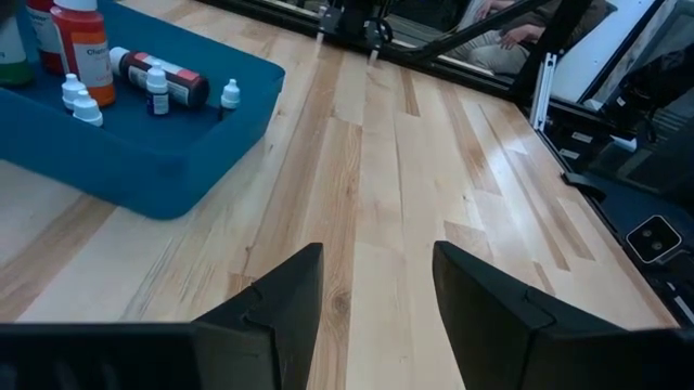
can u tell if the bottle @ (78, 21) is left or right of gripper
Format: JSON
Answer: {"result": "left"}
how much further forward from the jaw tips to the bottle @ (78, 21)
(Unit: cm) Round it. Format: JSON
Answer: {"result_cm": 20}
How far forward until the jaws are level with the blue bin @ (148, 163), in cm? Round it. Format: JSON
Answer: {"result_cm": 10}
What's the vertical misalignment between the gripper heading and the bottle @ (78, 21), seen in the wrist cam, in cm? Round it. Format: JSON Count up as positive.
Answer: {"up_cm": 9}
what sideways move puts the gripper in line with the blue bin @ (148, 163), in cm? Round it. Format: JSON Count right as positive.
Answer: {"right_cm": -13}
